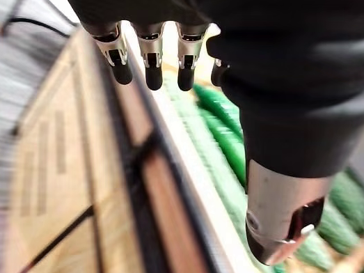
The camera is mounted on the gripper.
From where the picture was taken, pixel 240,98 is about 6.4 cm away.
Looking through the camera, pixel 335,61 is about 4.6 cm away.
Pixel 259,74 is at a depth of 5.5 cm.
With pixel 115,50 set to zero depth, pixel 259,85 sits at -8.5 cm.
